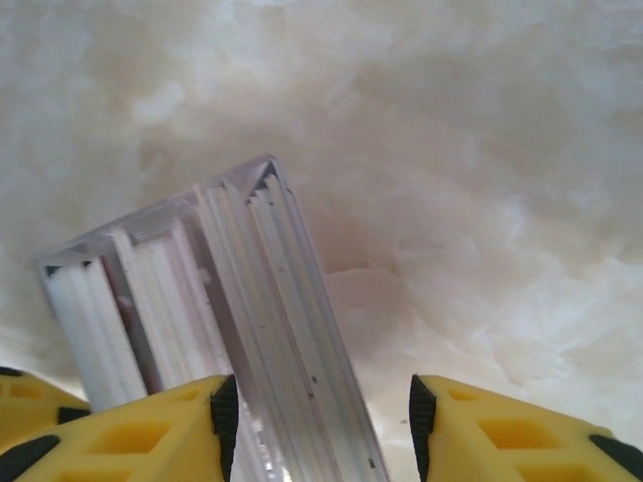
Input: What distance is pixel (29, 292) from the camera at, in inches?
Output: 7.6 in
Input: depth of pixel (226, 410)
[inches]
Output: 3.4 in
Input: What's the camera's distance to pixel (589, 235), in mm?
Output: 153 mm
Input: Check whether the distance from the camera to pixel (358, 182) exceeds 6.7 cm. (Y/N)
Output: Y
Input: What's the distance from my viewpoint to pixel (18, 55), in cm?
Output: 18.4 cm
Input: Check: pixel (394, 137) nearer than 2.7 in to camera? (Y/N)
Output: N
